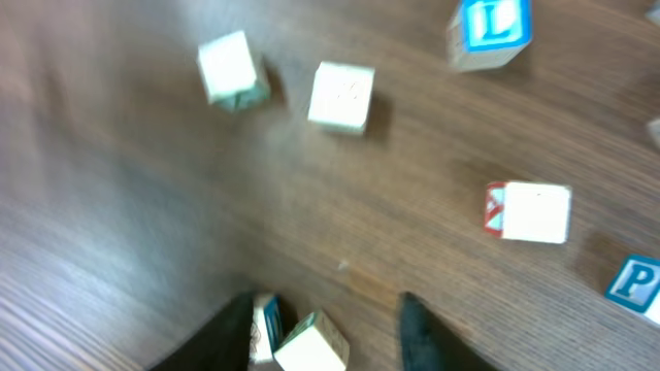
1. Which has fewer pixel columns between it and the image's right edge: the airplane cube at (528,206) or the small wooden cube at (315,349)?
the airplane cube
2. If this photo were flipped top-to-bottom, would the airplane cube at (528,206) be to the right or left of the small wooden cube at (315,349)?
right
